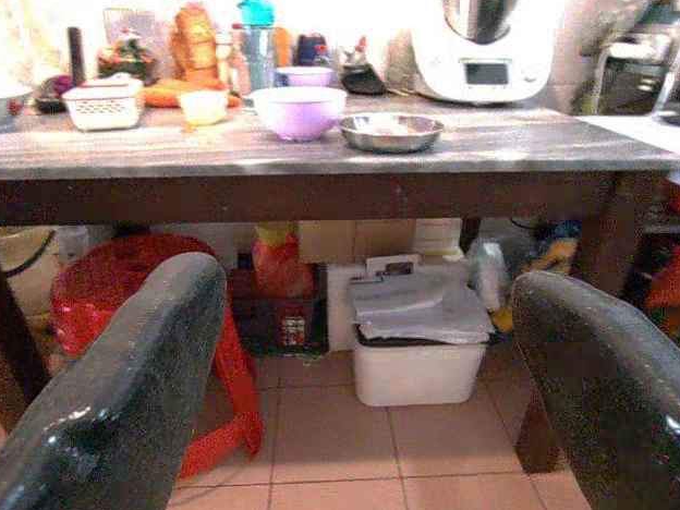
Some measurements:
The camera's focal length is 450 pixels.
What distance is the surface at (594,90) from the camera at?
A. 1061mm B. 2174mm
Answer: A.
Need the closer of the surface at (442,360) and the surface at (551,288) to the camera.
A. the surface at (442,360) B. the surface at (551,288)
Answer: B.
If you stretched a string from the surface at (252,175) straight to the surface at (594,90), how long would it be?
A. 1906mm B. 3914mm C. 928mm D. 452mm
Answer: C.
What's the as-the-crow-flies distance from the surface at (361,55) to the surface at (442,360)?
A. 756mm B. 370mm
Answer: A.
